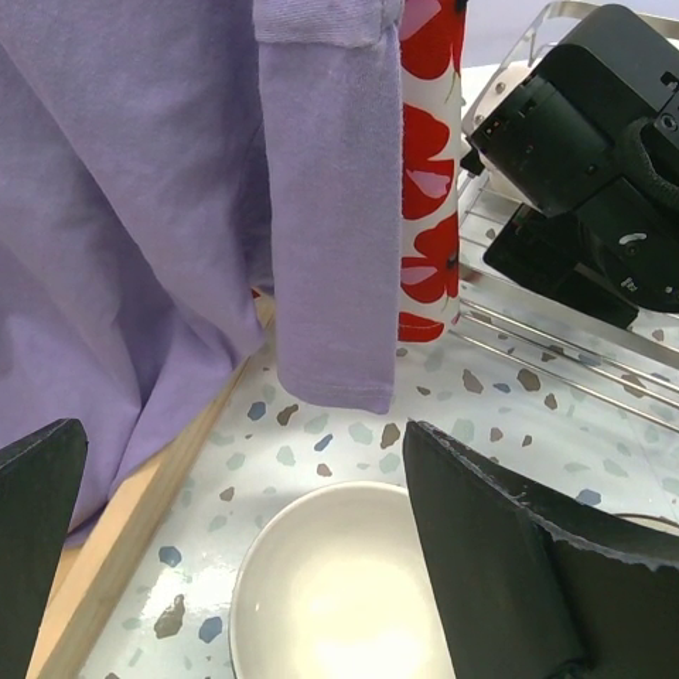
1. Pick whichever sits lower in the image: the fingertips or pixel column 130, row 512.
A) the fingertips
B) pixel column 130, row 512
B
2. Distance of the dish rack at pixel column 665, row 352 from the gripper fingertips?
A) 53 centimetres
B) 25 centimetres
B
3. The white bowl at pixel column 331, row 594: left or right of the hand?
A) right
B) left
A
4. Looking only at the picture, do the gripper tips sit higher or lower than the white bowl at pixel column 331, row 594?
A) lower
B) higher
B
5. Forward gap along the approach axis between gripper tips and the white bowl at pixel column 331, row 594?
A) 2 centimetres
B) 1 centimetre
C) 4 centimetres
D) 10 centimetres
B
